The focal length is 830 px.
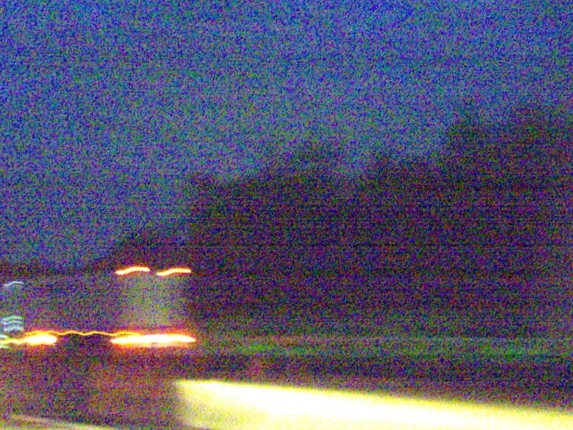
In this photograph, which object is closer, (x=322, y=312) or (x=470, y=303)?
(x=470, y=303)

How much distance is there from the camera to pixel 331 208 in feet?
161

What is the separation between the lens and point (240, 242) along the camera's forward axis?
171 feet

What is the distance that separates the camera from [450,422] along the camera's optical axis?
28.7 feet

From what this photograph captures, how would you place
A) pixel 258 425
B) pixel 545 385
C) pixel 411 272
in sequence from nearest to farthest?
1. pixel 545 385
2. pixel 258 425
3. pixel 411 272

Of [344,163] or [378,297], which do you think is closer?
[378,297]

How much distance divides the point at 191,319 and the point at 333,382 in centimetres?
3013

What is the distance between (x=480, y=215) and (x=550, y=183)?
5005 mm

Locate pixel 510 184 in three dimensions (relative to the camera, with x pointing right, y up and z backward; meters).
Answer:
(9.72, 1.36, -35.49)

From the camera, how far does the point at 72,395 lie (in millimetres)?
16189

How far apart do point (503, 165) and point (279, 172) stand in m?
22.9

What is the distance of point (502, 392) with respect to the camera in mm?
8249

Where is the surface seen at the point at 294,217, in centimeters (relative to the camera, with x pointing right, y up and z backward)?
(56, -19, -5092)

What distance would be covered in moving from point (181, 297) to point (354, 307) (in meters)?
10.7

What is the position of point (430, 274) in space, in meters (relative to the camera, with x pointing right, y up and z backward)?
(7.09, -2.79, -40.40)

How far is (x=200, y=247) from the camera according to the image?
207ft

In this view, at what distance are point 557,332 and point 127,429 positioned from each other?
24.5 meters

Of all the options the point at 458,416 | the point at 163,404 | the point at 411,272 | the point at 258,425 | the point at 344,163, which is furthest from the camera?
the point at 344,163

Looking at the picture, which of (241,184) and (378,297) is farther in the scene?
(241,184)

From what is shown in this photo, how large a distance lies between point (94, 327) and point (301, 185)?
2090 cm

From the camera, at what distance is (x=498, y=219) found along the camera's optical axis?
1456 inches

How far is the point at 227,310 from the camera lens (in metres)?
55.6

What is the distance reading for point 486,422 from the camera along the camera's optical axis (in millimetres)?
8357
